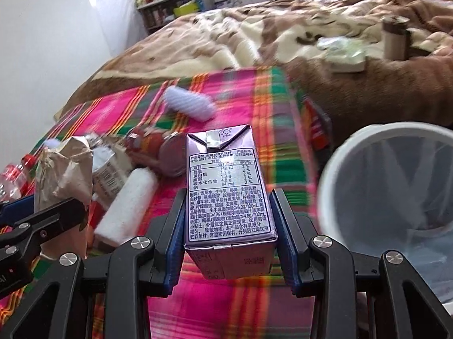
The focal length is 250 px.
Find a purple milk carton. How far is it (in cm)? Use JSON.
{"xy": [229, 230], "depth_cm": 8.9}
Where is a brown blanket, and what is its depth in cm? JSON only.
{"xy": [425, 91], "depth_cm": 46.1}
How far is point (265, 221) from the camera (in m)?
0.090
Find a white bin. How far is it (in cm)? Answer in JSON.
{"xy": [416, 190], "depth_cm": 27.9}
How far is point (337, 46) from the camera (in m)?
0.549
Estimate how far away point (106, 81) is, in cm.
73.8
